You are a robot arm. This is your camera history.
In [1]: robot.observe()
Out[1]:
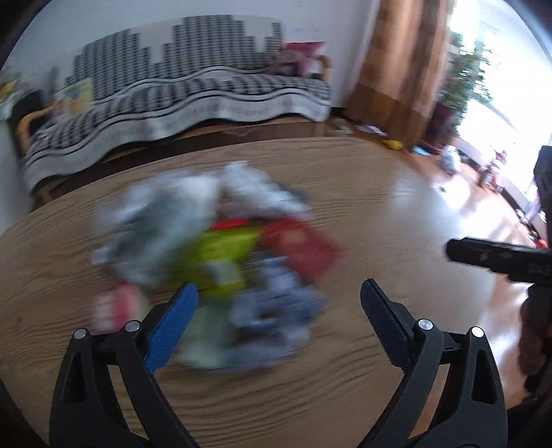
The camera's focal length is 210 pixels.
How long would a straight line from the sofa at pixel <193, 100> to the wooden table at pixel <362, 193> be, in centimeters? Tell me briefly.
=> Roughly 74.8 cm.
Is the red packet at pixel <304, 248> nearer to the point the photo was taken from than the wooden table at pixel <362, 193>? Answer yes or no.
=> Yes.
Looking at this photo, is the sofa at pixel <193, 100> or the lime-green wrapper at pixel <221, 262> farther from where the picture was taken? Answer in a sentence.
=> My answer is the sofa.
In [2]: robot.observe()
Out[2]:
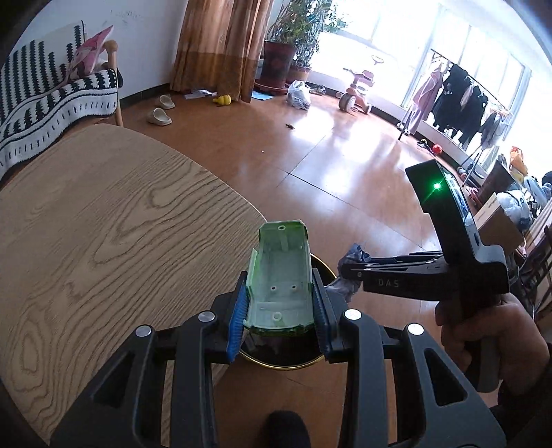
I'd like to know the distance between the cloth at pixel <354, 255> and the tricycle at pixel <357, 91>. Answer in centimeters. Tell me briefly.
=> Approximately 259.4 cm.
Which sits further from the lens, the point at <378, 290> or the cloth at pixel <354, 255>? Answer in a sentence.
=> My answer is the cloth at pixel <354, 255>.
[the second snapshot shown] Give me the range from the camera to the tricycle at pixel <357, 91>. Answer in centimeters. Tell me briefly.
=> Roughly 206.1 cm from the viewpoint.
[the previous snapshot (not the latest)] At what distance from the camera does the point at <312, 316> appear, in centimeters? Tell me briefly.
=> 18.0 cm.
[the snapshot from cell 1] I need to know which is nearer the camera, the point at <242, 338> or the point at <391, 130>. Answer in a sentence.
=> It's the point at <242, 338>.
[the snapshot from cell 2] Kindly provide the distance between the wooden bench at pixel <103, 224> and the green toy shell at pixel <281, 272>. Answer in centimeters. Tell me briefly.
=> 19.0 cm or so.
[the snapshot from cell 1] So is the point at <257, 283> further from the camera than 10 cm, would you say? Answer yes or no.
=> Yes.
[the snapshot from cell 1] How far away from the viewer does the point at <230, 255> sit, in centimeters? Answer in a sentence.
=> It's roughly 20.1 cm from the lens.
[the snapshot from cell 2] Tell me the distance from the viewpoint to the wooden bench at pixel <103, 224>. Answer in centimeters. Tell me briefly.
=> About 16.6 cm.
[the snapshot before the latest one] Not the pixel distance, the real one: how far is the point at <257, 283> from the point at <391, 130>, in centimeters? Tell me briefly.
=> About 209.4 cm apart.
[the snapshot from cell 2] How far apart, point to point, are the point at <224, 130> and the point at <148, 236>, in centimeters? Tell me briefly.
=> Around 121.4 cm, point to point.
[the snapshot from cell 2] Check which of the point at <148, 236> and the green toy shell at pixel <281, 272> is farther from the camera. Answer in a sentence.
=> My answer is the point at <148, 236>.
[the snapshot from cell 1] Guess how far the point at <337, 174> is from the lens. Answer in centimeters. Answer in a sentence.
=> It's about 38.3 cm away.
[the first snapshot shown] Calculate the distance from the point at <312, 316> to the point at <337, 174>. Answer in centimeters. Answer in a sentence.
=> It comes to 28.2 cm.
